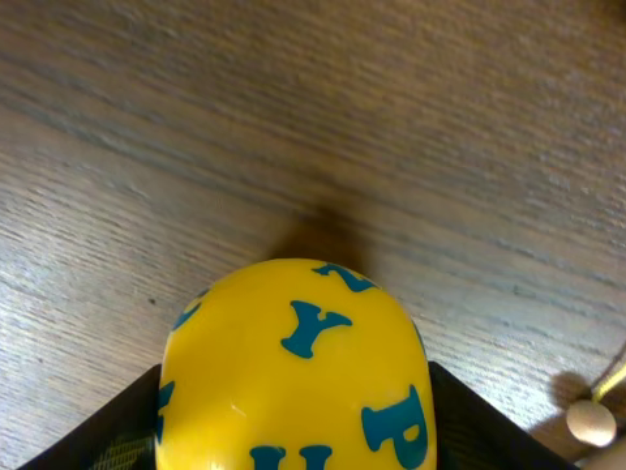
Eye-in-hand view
Of the spot at pixel <197, 187> and the spot at pixel <428, 372>, which lies nearer to the camera?
the spot at pixel <428, 372>

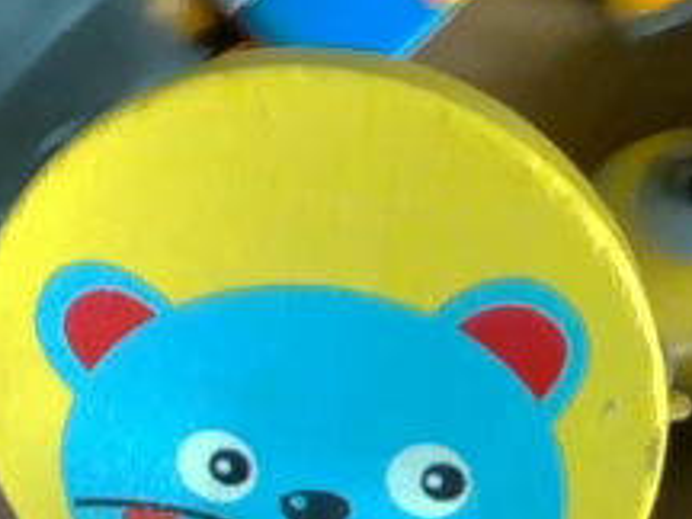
Of the spot at pixel <651, 91> and the spot at pixel <302, 498>, which lies nearer to the camera?
the spot at pixel <302, 498>

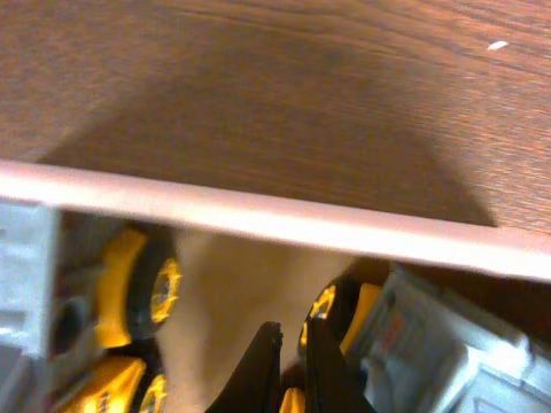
Of the spot at pixel <402, 369> and the spot at pixel <356, 166>, which lies nearer to the camera?
the spot at pixel <402, 369>

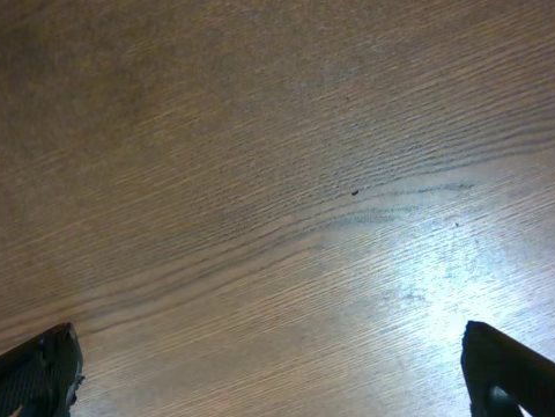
Of the spot at pixel <298, 342> and the spot at pixel <97, 118>, which lies nearer to the camera?
the spot at pixel <97, 118>

